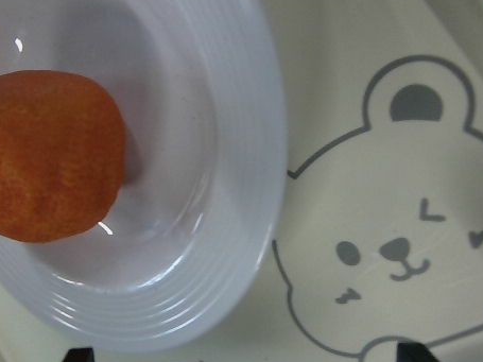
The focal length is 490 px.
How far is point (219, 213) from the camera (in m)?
0.216
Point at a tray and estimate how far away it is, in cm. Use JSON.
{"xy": [412, 214], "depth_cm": 17.7}
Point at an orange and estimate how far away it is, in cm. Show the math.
Position in the image: (37, 136)
Edge pixels: (37, 70), (37, 241)
Size in the image = 241 - 70 = 171 px
Actual size: about 7.6 cm
Distance = focal length * actual size / size in the image = 490 * 7.6 / 171 = 21.8 cm
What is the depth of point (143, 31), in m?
0.215
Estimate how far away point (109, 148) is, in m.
0.218
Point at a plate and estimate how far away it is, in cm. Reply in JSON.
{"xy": [143, 9], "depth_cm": 21.2}
